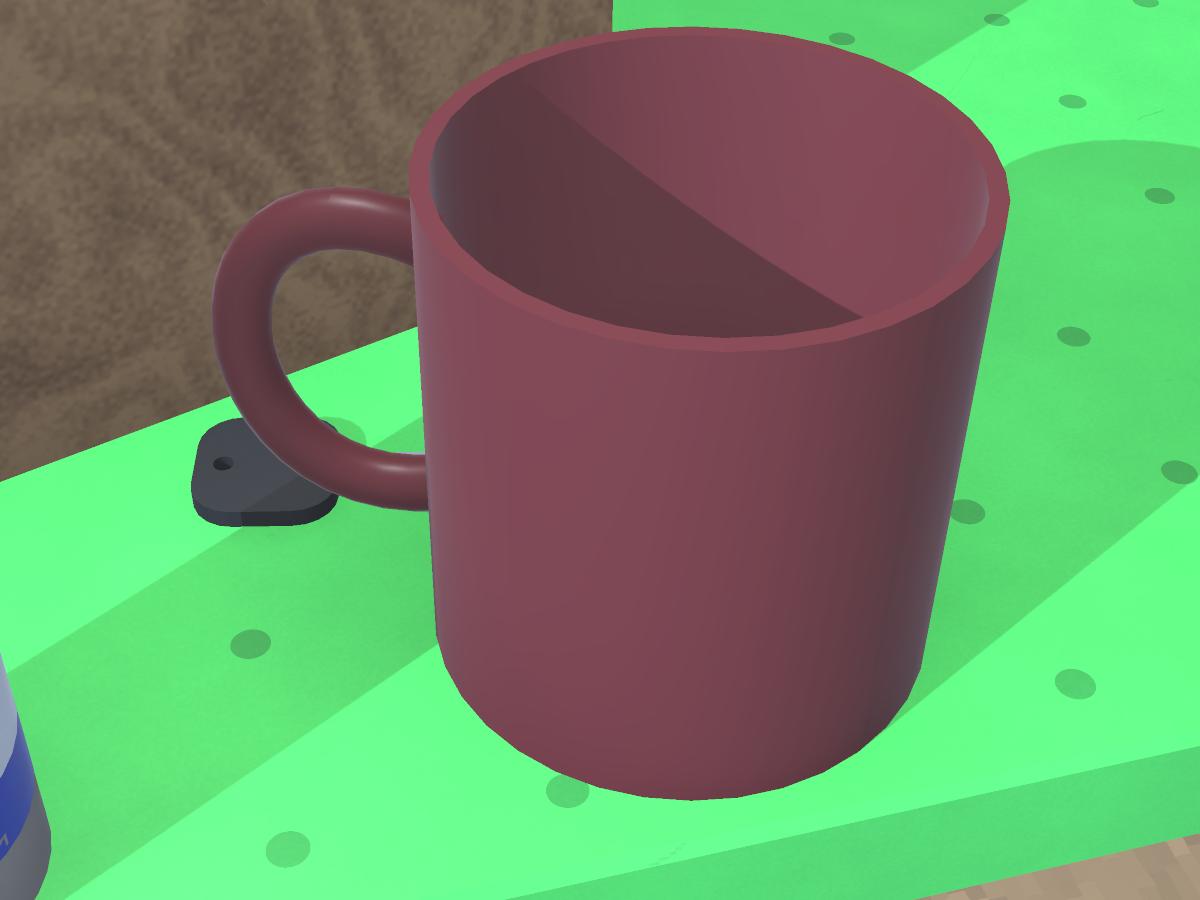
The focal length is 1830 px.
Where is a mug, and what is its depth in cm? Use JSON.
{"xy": [655, 472], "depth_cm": 25.0}
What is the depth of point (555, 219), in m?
0.314
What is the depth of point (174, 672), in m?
0.314
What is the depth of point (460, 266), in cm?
24.9
